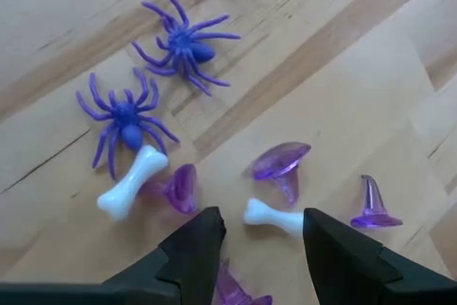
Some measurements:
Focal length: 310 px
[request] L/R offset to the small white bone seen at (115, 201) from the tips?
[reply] For the small white bone seen at (115, 201): 4.7 centimeters to the left.
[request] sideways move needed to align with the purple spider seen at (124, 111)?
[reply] 4.4 centimeters to the left, approximately.
